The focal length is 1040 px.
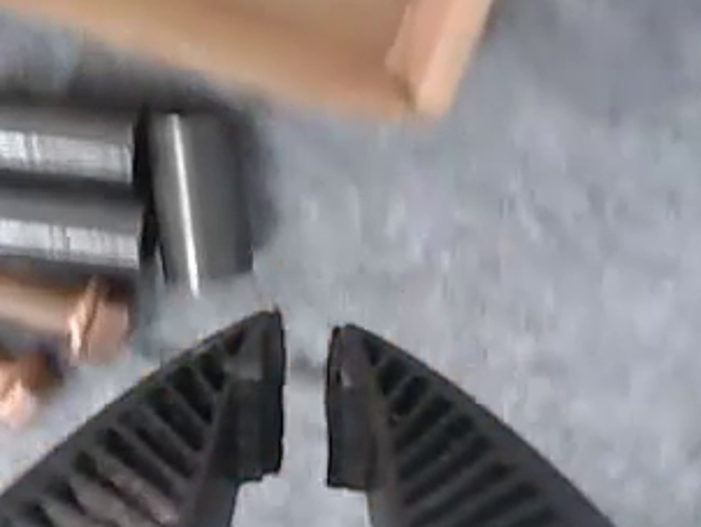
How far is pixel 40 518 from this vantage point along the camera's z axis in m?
0.094

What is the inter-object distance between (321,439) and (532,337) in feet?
0.163

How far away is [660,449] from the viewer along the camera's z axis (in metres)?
0.219

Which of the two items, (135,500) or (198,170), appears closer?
(135,500)

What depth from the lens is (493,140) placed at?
20.6cm

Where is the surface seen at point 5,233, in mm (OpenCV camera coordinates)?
(-71, -6, 219)

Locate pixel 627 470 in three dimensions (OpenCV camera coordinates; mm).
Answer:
(58, 43, 221)

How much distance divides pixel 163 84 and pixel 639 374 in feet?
0.374

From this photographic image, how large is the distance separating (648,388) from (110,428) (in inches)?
5.51

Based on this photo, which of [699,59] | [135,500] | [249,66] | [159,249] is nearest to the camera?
[135,500]

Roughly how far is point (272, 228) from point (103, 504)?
0.123m

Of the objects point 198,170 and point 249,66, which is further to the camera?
point 198,170

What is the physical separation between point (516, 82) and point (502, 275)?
3.9 cm

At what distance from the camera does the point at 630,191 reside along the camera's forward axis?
206 mm

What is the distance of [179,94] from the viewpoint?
0.211 meters

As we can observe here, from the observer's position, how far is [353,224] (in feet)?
0.697

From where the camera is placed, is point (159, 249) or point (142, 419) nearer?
point (142, 419)

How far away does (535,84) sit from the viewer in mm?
204

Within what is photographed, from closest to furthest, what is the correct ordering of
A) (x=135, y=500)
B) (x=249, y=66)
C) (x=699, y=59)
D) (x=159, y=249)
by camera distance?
(x=135, y=500)
(x=249, y=66)
(x=699, y=59)
(x=159, y=249)

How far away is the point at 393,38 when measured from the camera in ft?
0.683

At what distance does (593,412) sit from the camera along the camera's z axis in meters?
0.218

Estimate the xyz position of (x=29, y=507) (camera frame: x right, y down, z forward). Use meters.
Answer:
(-0.028, 0.021, 0.095)

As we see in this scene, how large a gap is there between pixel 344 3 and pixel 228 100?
0.031 meters
